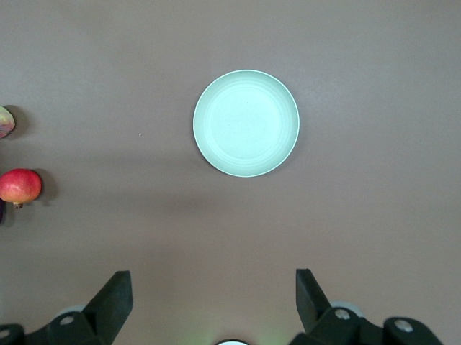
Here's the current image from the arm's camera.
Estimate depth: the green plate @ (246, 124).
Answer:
approximately 606 mm
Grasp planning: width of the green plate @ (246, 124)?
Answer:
approximately 229 mm
